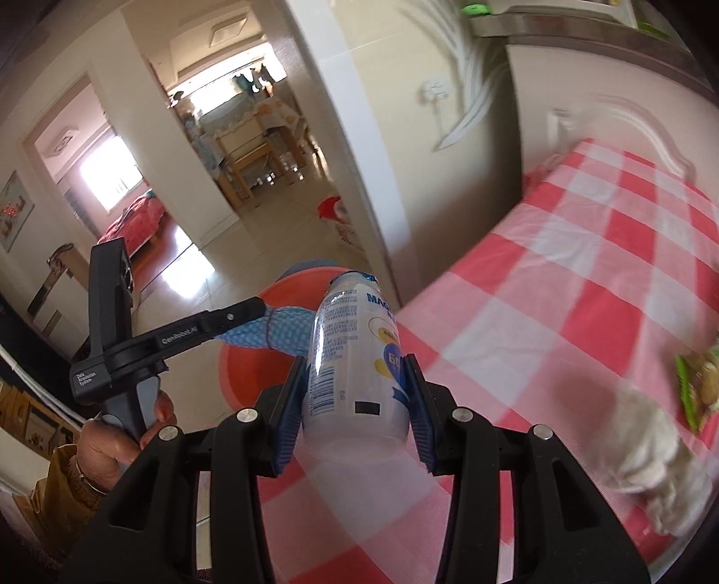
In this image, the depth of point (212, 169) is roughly 1.86 m.
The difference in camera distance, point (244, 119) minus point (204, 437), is 1.53 m.
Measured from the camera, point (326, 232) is 1.46 m away.
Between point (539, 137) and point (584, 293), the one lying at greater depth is point (539, 137).
